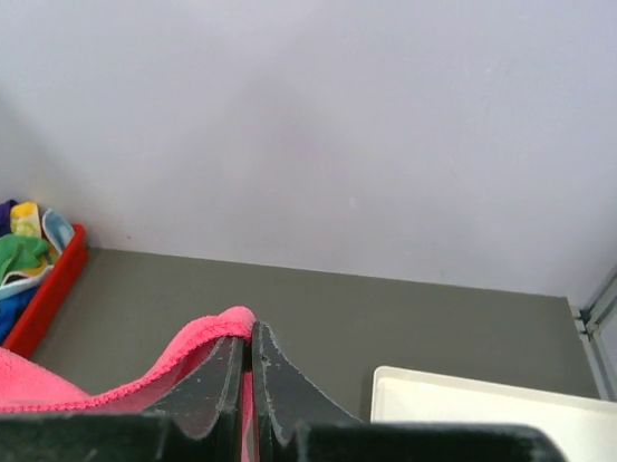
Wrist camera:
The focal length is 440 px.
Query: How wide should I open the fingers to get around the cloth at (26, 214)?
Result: 2 inches
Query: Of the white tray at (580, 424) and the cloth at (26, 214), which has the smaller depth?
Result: The white tray
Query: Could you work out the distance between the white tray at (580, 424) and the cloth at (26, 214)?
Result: 38 inches
